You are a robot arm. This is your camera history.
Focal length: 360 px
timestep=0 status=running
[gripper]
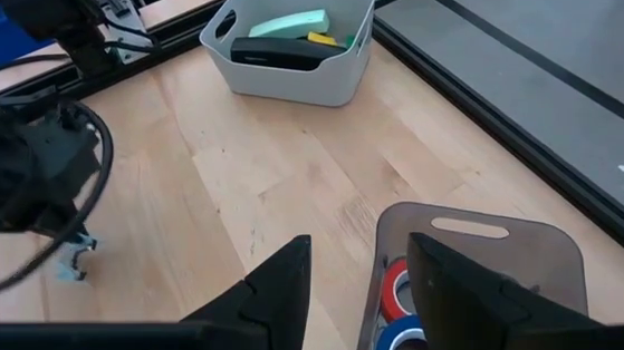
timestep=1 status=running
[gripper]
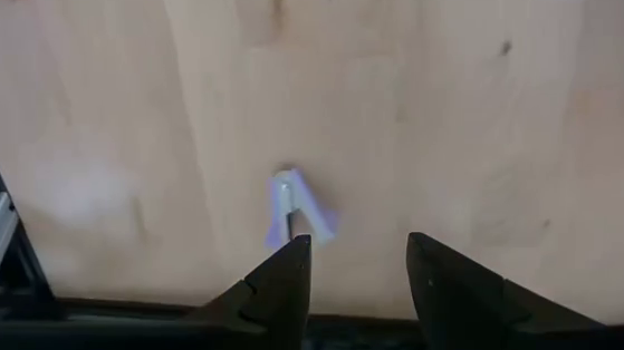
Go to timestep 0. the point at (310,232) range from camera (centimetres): 36.4
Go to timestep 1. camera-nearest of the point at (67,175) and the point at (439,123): point at (439,123)
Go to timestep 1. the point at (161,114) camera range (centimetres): 25.7
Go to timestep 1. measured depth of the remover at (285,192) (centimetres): 24.7
